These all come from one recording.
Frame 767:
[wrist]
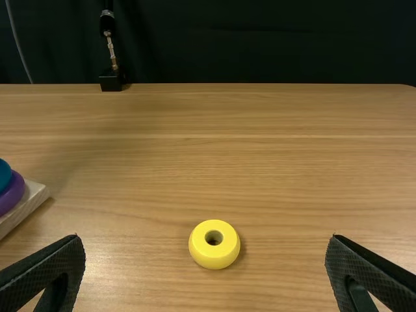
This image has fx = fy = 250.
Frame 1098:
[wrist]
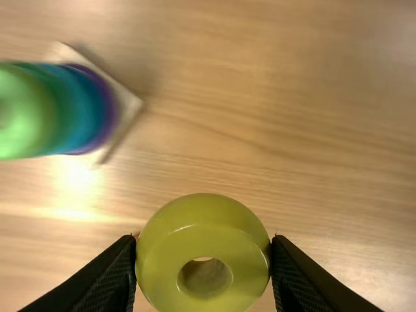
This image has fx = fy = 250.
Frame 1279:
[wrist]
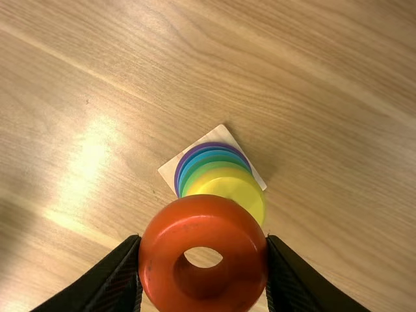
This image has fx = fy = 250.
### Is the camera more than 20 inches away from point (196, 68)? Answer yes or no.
no

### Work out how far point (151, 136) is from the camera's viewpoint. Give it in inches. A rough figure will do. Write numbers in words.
eleven inches

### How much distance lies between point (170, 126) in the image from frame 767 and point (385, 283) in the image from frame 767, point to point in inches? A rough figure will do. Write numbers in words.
sixteen inches

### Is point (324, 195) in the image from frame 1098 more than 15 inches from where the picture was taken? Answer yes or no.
no

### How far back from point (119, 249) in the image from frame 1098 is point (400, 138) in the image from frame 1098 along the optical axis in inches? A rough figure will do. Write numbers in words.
seven inches

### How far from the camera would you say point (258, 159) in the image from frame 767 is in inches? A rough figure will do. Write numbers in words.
fourteen inches

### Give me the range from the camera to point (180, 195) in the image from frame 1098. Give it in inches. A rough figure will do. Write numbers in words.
ten inches

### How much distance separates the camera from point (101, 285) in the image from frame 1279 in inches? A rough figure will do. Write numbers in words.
three inches

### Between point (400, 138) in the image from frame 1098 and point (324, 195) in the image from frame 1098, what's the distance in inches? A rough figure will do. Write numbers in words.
four inches

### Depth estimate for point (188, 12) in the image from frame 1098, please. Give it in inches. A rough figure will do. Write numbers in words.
nine inches

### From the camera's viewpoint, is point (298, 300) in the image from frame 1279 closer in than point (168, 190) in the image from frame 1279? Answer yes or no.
yes

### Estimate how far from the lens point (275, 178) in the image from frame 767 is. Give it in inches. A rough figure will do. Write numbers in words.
thirteen inches

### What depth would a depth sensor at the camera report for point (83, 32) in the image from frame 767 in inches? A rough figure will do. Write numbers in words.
twenty-six inches

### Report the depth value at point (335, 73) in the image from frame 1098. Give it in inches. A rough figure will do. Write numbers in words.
ten inches

